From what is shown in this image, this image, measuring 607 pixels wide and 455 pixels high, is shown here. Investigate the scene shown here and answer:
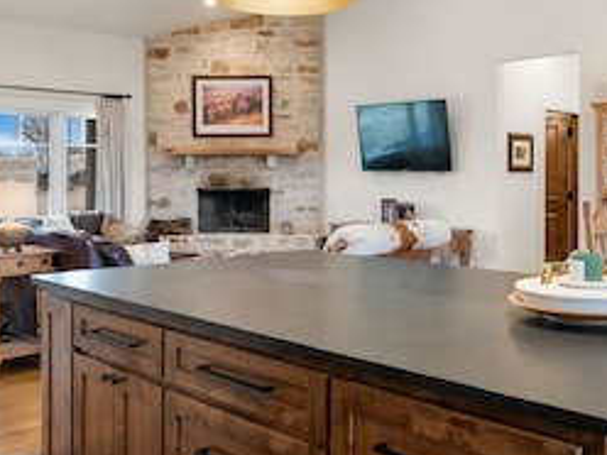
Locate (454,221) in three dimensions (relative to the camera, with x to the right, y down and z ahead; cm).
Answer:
(150, -7, 717)

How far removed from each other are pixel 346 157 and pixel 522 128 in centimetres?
199

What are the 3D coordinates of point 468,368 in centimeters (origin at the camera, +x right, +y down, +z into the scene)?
(32, 26, 140)

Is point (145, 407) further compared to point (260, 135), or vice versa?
point (260, 135)

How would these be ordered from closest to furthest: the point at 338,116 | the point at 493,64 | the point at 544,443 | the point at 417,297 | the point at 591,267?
the point at 544,443 → the point at 591,267 → the point at 417,297 → the point at 493,64 → the point at 338,116

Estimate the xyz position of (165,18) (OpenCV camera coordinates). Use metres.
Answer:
(-1.47, -2.32, 8.28)

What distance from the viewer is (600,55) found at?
5745mm

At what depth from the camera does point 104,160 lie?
27.8 ft

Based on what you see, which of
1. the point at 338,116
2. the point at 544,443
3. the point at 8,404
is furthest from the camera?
the point at 338,116

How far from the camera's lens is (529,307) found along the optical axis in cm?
177

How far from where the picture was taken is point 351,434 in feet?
5.18

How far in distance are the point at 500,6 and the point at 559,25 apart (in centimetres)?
69

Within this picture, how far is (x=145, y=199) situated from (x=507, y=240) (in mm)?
4260

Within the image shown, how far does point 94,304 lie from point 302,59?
6327mm

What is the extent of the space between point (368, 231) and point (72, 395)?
357cm

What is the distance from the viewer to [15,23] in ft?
26.1

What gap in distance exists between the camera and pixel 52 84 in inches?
324

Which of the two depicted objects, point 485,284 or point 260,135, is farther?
point 260,135

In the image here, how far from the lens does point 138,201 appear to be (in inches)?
349

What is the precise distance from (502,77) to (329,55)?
2.27 meters

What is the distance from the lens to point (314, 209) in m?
8.46

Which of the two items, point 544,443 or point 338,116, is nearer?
point 544,443

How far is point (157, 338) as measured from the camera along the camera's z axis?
7.13ft
